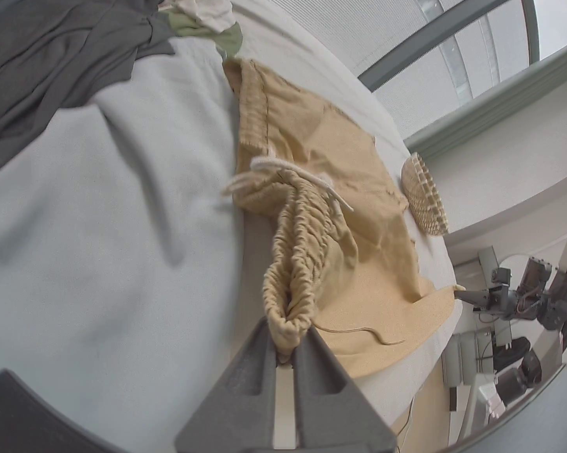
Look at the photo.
Input: Roughly how far is the spot at (159, 196) from the spot at (206, 367) in the actual scene?
Output: 3.8 inches.
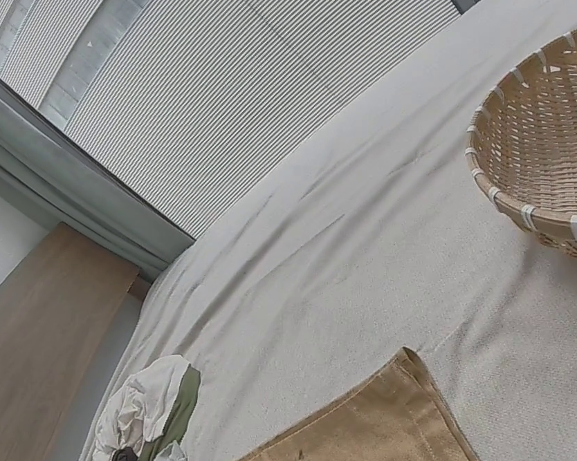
Input: Roughly how far is the spot at (51, 247) from the spot at (475, 203) in the actual scene?
Output: 57.2 inches.
